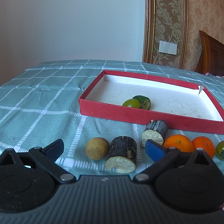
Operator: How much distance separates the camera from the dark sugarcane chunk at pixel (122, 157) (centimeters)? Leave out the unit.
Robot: 12.6
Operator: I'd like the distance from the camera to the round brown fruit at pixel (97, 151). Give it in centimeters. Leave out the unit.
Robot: 14.4
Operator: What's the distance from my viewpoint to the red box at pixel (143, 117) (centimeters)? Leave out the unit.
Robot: 20.6
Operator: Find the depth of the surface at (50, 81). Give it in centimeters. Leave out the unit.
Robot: 36.4
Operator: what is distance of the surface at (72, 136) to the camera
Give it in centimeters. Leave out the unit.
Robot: 19.0
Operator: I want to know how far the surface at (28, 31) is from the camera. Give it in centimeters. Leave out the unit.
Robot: 60.8
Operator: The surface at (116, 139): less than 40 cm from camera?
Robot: Yes.
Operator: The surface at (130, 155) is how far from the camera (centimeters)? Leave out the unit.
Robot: 13.1
